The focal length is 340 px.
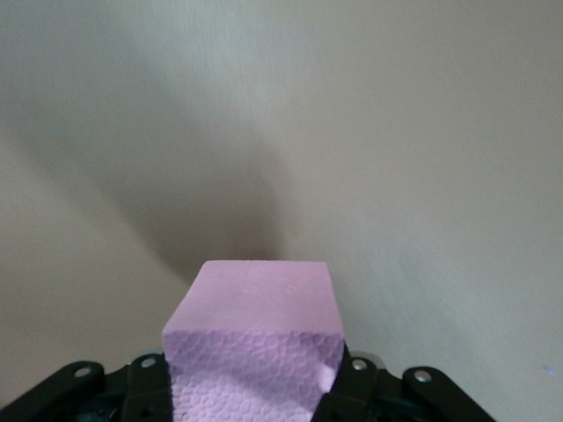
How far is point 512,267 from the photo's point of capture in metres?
0.23

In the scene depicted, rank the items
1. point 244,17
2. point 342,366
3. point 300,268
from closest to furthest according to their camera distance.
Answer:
point 342,366 < point 300,268 < point 244,17

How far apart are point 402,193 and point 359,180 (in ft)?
0.10

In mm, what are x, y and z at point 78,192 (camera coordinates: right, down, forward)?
(-129, -14, 213)

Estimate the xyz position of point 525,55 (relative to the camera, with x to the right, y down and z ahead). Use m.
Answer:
(0.143, -0.095, 0.201)

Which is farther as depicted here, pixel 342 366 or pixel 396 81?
pixel 396 81

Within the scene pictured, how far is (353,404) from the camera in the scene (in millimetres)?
87

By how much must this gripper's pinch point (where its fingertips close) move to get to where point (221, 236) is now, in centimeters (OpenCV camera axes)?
(-3.0, -4.8, 5.7)

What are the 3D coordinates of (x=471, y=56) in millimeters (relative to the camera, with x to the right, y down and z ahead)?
(111, -94, 200)

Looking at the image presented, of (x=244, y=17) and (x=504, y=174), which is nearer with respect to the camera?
(x=244, y=17)

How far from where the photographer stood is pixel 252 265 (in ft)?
0.54

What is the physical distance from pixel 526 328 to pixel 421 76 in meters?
0.19

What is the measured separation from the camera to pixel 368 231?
22.2 cm

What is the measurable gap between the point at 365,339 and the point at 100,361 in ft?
0.62

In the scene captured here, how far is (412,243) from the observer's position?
0.737ft

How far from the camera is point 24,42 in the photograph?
193mm

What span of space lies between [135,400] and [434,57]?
0.22 meters

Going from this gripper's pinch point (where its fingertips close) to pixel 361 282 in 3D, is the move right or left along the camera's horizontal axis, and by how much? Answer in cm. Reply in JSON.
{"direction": "right", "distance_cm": 6.2}

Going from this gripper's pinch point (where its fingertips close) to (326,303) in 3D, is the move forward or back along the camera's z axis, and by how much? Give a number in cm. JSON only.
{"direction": "back", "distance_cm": 3.4}

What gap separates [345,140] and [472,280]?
0.13m

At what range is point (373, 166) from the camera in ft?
0.70

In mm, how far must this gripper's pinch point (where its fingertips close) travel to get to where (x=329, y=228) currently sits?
88

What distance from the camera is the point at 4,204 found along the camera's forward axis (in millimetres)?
213

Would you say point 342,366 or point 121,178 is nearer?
point 342,366

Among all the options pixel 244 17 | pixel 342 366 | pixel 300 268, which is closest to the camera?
pixel 342 366

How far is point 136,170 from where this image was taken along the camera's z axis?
0.691 feet

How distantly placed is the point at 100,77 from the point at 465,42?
0.706ft
